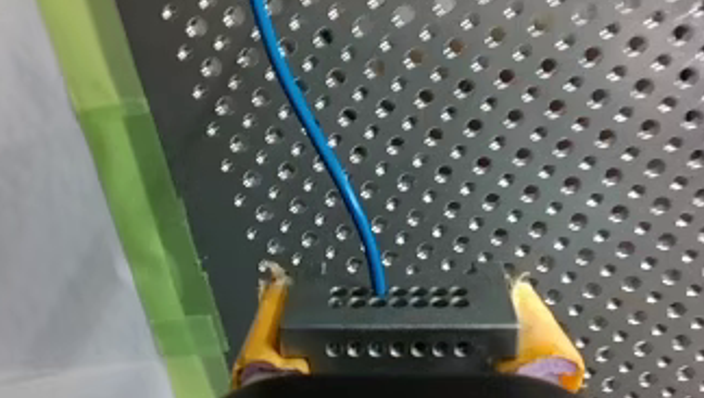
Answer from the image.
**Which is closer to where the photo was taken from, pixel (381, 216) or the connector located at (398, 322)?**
connector located at (398, 322)

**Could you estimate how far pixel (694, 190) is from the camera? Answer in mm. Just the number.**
315

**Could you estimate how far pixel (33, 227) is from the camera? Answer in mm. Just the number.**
388

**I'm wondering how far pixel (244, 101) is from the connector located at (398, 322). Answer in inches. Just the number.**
9.4

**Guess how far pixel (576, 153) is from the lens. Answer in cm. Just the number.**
31.9

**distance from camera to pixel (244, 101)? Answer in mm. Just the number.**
337

